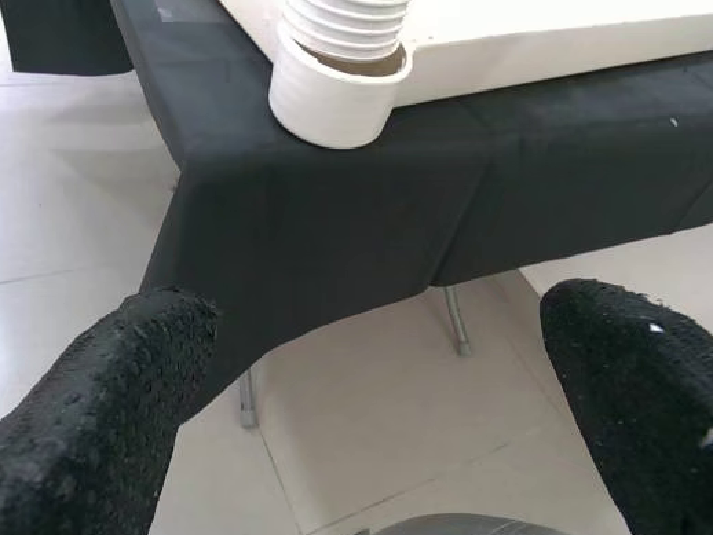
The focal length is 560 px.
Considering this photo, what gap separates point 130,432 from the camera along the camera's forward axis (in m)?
0.067

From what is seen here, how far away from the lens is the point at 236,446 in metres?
0.851

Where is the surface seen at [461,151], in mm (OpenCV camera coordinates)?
(57, -63, 307)

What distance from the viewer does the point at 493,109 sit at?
330 millimetres

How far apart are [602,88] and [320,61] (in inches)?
9.06

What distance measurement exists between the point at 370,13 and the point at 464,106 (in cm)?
12.2

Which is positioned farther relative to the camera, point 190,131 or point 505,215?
point 505,215

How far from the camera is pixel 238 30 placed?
315mm

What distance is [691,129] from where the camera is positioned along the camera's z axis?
1.272ft

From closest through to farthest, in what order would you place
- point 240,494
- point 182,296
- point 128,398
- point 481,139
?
point 128,398 → point 182,296 → point 481,139 → point 240,494

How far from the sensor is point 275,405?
91.3 cm

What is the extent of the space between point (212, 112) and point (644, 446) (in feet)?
0.771

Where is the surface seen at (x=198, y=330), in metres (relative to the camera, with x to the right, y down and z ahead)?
(-0.026, 0.011, 0.092)

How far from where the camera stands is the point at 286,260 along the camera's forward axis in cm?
31.4

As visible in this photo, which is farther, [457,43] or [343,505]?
[343,505]

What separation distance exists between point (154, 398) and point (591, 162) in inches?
13.65

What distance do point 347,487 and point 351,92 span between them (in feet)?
2.500

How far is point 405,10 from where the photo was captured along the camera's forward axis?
225mm

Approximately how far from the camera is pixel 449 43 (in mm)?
286

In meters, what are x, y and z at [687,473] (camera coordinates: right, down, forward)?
(0.039, 0.024, 0.067)

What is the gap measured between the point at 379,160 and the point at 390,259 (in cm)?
8.7

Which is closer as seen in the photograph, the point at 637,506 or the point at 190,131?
the point at 637,506

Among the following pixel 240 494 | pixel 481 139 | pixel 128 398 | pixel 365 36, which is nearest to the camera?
pixel 128 398
